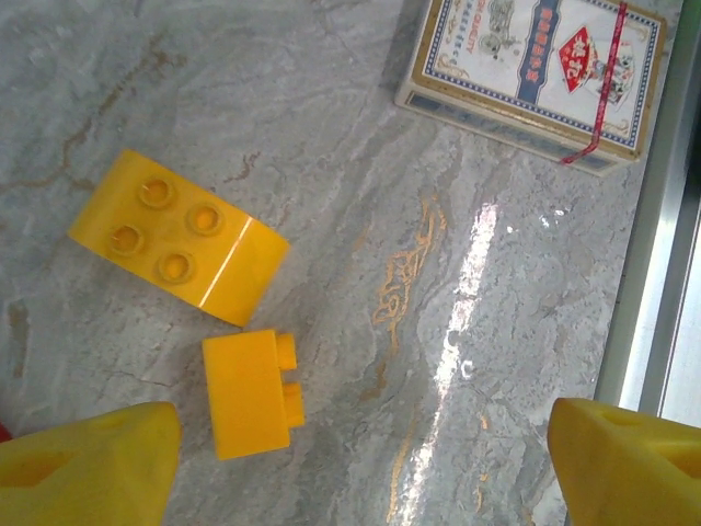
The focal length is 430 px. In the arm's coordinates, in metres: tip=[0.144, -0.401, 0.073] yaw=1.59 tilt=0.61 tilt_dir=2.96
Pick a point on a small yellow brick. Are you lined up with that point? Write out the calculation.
Small yellow brick: pixel (250, 392)
Spot straight below the gripper: (340, 389)
Offset right in the image ≈ -0.027 m
Offset up in the image ≈ 0.004 m
Image right, in the arm's axes = (cos(yaw), sin(yaw)) = (cos(1.59), sin(1.59)) = (-0.019, 1.000)
Image up, in the arm's axes = (-sin(yaw), cos(yaw)) = (-1.000, -0.019)
Move = offset right · image right + offset up · image up = -0.027 · (-0.019, 1.000) + 0.004 · (-1.000, -0.019) = (-0.003, -0.027) m
New position = tip + move = (0.144, -0.401) + (-0.003, -0.027) = (0.141, -0.428) m
Distance to move = √((-0.003)² + (-0.027)²) = 0.027 m
Lined up (within 0.02 m)? 0.027 ≥ 0.02, so no
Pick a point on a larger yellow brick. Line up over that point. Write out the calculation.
Larger yellow brick: pixel (175, 236)
Spot straight below the gripper: (340, 389)
Offset right in the image ≈ -0.051 m
Offset up in the image ≈ 0.047 m
Image right, in the arm's axes = (cos(yaw), sin(yaw)) = (cos(1.59), sin(1.59)) = (-0.019, 1.000)
Image up, in the arm's axes = (-sin(yaw), cos(yaw)) = (-1.000, -0.019)
Move = offset right · image right + offset up · image up = -0.051 · (-0.019, 1.000) + 0.047 · (-1.000, -0.019) = (-0.046, -0.052) m
New position = tip + move = (0.144, -0.401) + (-0.046, -0.052) = (0.098, -0.453) m
Distance to move = √((-0.046)² + (-0.052)²) = 0.069 m
Lined up before moving (within 0.02 m)? 0.069 ≥ 0.02, so no
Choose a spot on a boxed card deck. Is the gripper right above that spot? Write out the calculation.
Boxed card deck: pixel (535, 77)
Spot straight below the gripper: (340, 389)
Offset right in the image ≈ 0.066 m
Offset up in the image ≈ 0.108 m
Image right, in the arm's axes = (cos(yaw), sin(yaw)) = (cos(1.59), sin(1.59)) = (-0.019, 1.000)
Image up, in the arm's axes = (-sin(yaw), cos(yaw)) = (-1.000, -0.019)
Move = offset right · image right + offset up · image up = 0.066 · (-0.019, 1.000) + 0.108 · (-1.000, -0.019) = (-0.109, 0.064) m
New position = tip + move = (0.144, -0.401) + (-0.109, 0.064) = (0.035, -0.337) m
Distance to move = √((-0.109)² + 0.064²) = 0.126 m
Lined up (within 0.02 m)? 0.126 ≥ 0.02, so no
